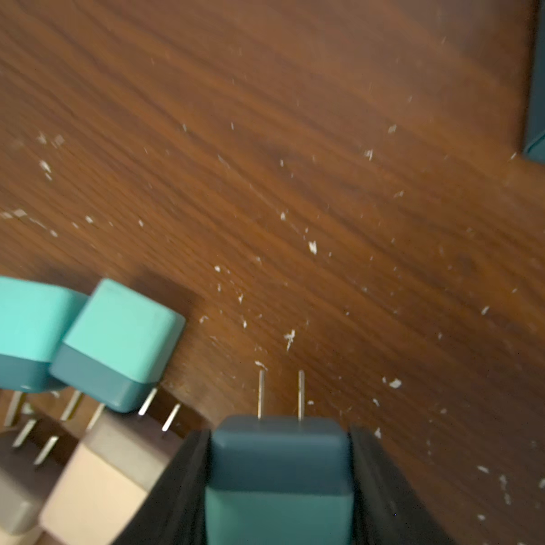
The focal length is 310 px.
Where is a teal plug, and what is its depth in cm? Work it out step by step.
Pixel: (257, 502)
Edge pixels: (210, 457), (350, 457)
Size in the image = 350 − 210 = 140 px
Physical size ≈ 3.6 cm
Distance = focal length × physical size / size in the image = 310 × 3.6 / 140 = 8.0 cm
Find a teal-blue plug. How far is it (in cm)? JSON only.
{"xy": [23, 314], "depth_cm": 14.0}
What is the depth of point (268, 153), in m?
0.192
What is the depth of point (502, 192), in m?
0.186
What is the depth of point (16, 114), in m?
0.197
